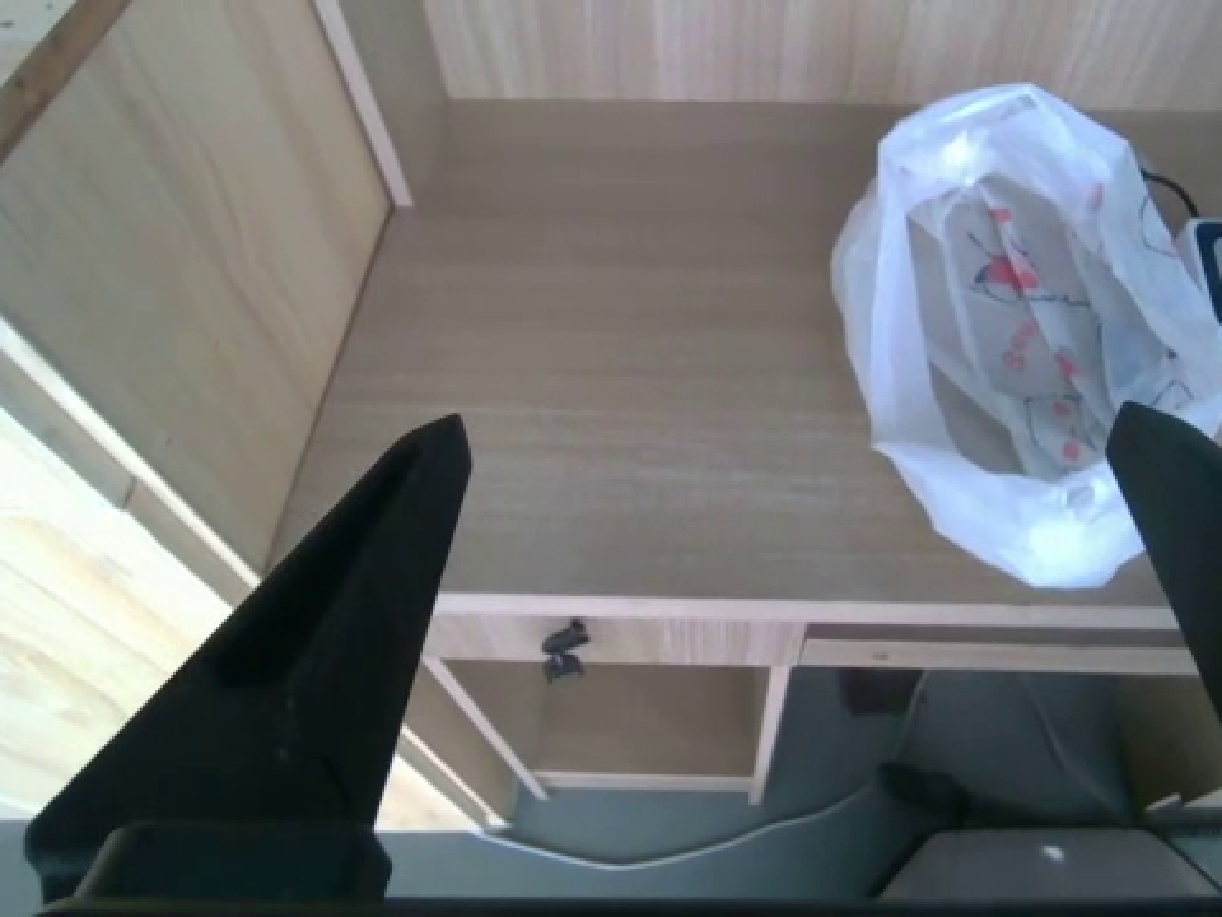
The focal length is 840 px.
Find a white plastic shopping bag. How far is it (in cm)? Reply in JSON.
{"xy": [1027, 306], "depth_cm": 57.5}
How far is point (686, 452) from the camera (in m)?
0.512
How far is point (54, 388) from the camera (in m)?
0.317
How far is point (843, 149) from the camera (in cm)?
68.0
